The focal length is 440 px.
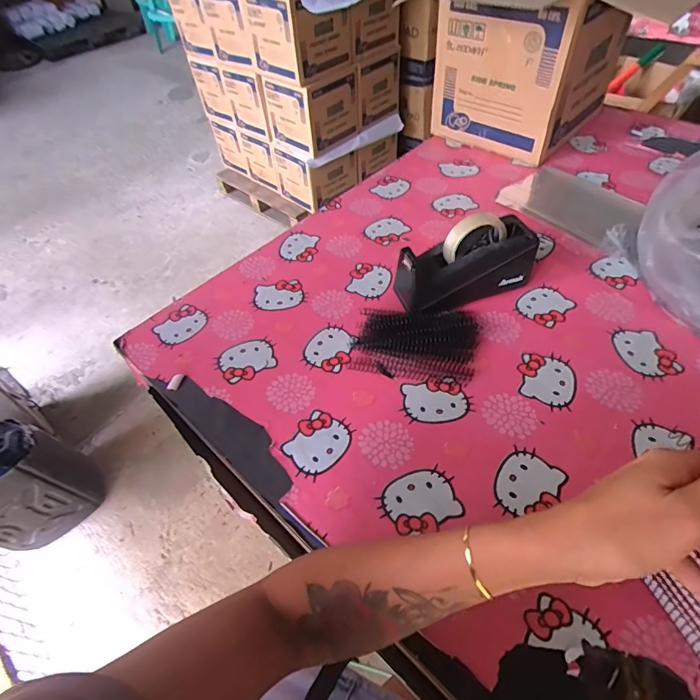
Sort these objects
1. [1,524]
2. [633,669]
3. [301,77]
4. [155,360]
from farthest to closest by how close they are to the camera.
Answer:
[301,77], [1,524], [155,360], [633,669]

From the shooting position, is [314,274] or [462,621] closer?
[462,621]

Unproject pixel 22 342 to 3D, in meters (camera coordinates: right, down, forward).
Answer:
(-1.501, -0.035, 2.003)

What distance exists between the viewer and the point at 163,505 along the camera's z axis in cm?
147.6

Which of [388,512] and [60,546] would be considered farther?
[60,546]

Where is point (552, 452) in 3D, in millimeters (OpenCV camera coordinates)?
(242, 123, 522)

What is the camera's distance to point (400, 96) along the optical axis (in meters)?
2.504

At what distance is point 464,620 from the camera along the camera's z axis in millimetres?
416

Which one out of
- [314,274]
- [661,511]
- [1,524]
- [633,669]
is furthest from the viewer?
[1,524]

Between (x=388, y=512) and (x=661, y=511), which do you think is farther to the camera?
(x=388, y=512)

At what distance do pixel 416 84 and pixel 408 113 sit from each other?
5.96 inches

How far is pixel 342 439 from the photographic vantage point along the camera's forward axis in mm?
553

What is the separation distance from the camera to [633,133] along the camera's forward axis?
1015mm

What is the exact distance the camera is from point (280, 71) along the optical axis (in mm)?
2050

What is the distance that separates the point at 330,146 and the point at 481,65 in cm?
140.2

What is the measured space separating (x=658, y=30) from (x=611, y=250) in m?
1.677

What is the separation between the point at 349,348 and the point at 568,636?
0.415 metres

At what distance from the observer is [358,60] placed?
2.131 meters

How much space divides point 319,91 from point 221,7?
66.1 centimetres

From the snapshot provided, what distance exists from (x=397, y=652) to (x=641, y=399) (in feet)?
1.387

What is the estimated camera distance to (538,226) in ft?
2.677

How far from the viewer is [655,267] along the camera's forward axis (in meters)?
0.640

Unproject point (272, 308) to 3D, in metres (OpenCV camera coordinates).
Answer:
(-0.129, -0.068, 0.727)
